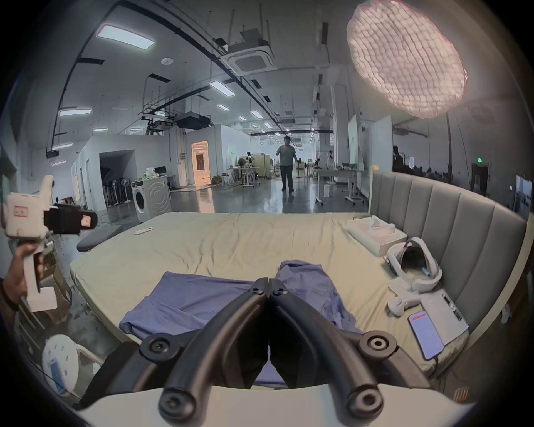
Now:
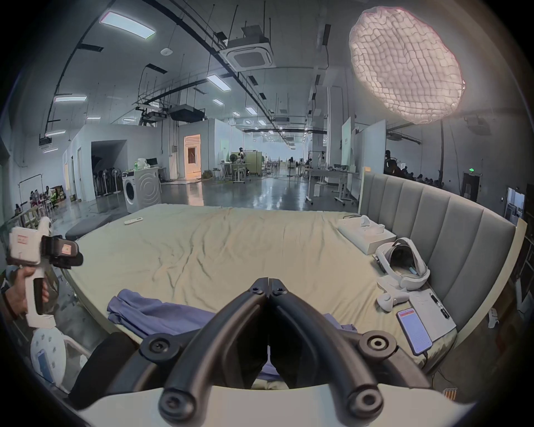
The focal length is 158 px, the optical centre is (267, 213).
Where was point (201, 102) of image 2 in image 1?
[206, 108]
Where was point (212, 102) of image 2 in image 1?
[217, 108]
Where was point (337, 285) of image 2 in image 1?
[347, 290]
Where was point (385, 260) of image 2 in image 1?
[396, 262]
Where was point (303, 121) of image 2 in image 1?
[309, 121]
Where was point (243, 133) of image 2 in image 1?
[250, 137]
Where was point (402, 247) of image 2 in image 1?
[413, 248]
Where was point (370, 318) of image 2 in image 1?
[380, 323]
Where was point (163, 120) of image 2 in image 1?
[170, 129]
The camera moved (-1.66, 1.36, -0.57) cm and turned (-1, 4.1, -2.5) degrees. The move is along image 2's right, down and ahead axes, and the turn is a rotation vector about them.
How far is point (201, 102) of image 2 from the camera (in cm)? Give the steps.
In image 1: (206, 108)
Lens distortion: too large to triangulate
Depth ≈ 602.6 cm
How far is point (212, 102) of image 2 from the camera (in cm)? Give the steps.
In image 1: (217, 108)
Lens distortion: too large to triangulate
Depth ≈ 632.0 cm
